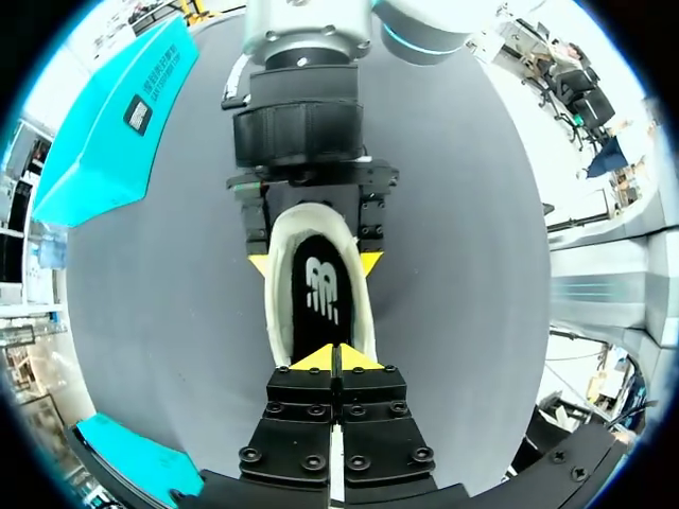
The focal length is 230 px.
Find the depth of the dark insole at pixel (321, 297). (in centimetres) Approximately 20.0 centimetres.
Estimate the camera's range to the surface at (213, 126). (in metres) Approximately 0.244 metres.
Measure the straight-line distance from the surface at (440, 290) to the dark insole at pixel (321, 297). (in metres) Approximately 0.145 metres.
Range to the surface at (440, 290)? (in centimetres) Approximately 24.7 centimetres.
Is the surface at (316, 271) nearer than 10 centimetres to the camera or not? Nope.
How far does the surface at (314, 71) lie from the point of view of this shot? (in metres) Approximately 0.097 metres.
